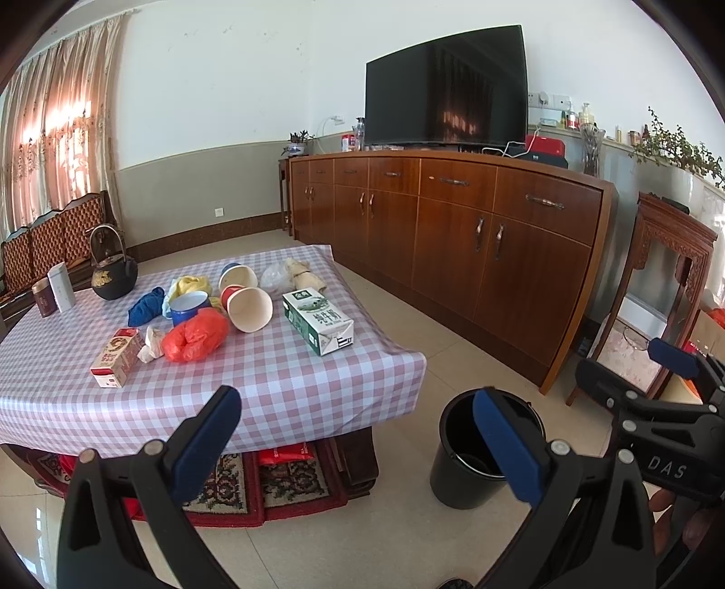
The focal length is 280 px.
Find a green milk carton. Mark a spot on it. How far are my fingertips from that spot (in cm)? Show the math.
Where the fingertips would meet: at (353, 381), depth ≈ 13.1 cm
Green milk carton: at (326, 328), depth ≈ 34.5 cm
Ahead = object depth - fingertip depth = 34.5 - 13.1 = 21.4 cm
Right of the fingertips ≈ -3.5 cm
Down from the fingertips ≈ -1.1 cm
Distance = sqrt(ahead^2 + right^2 + down^2) = sqrt(21.4^2 + (-3.5)^2 + (-1.1)^2) = 21.7 cm
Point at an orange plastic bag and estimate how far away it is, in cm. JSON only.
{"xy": [195, 338], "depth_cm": 32.4}
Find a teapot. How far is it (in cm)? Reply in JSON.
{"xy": [117, 283], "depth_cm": 49.8}
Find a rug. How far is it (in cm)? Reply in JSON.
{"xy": [245, 494], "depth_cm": 46.7}
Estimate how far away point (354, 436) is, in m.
0.48
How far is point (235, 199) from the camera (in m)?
2.50
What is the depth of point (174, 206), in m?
2.17
